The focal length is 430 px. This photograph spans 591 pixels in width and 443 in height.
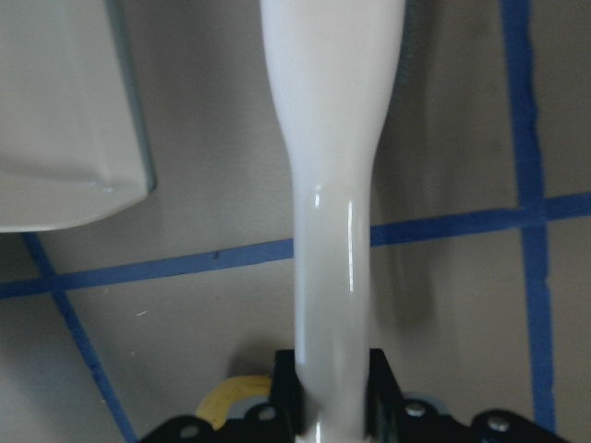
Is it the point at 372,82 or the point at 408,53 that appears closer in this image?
the point at 372,82

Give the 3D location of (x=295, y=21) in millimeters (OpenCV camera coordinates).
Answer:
(-1, -55, 119)

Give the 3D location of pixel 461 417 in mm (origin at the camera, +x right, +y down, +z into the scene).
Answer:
(81, 100, 214)

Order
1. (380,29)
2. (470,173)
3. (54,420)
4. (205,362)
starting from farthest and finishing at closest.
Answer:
1. (54,420)
2. (205,362)
3. (470,173)
4. (380,29)

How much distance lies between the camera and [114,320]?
9.14 inches

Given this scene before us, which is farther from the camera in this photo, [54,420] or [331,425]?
[54,420]

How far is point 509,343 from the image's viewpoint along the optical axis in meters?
0.193

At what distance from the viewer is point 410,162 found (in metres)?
0.170

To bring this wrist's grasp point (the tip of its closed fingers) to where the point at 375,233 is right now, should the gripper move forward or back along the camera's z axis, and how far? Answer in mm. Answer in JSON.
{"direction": "forward", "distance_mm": 25}

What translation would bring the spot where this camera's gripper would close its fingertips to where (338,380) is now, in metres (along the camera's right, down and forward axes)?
(0.000, -0.012, -0.032)

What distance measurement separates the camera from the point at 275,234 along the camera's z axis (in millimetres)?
194

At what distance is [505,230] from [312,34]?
0.112 metres

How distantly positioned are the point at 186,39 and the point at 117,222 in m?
0.093

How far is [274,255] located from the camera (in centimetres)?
19.7

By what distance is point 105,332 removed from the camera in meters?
0.237

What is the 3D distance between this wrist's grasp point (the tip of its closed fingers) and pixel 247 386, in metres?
0.056

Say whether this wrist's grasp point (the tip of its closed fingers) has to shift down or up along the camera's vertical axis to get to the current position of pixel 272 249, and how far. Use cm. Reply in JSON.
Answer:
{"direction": "up", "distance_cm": 4.6}

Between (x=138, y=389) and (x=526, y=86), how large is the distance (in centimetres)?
25.0

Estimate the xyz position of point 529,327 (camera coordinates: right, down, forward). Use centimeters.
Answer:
(10.1, 4.8, 18.8)

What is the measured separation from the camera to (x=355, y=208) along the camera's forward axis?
0.127 meters

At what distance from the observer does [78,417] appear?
0.271 metres

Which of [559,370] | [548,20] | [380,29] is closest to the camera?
[380,29]

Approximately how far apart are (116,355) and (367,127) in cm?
20.0

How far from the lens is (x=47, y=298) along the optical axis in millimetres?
235

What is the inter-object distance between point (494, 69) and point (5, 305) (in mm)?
276

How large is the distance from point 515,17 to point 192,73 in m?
0.121
